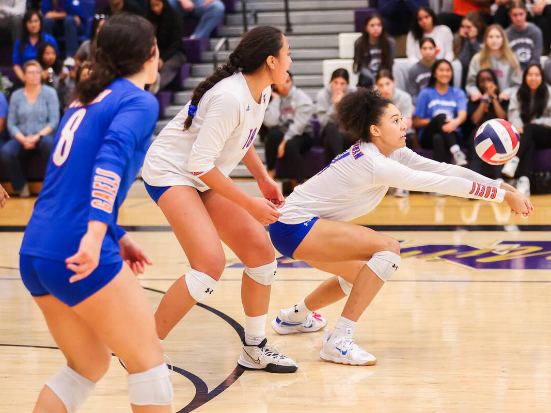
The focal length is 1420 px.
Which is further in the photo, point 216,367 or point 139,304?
point 216,367

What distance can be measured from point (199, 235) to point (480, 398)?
1.32m

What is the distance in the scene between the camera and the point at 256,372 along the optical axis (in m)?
6.54

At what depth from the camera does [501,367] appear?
6369mm

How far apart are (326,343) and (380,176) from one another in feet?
2.76

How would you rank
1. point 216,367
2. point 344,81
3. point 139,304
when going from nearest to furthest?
point 139,304 → point 216,367 → point 344,81

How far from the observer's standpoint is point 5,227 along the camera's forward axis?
45.8 feet

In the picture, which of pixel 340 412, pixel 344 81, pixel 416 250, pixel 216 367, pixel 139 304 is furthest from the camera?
pixel 344 81

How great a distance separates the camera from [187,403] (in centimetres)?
578

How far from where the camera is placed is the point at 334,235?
22.0ft

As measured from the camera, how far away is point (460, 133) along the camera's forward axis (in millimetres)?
16620

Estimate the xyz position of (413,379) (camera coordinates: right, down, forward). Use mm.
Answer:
(601, 752, 6182)

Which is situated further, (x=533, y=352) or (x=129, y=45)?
(x=533, y=352)

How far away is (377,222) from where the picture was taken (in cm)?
1329

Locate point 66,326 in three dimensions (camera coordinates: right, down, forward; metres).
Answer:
(-0.60, 0.35, 4.11)

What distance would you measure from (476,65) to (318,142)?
2.17 meters

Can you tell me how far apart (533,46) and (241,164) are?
4146 mm

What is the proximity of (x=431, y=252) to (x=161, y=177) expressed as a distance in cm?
505

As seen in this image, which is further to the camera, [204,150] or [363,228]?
[363,228]

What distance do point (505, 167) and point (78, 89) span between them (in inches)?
476

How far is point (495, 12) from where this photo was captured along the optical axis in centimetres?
1898

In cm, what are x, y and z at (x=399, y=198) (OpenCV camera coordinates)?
(142, -9, 1628)

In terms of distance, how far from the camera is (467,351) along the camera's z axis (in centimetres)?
681
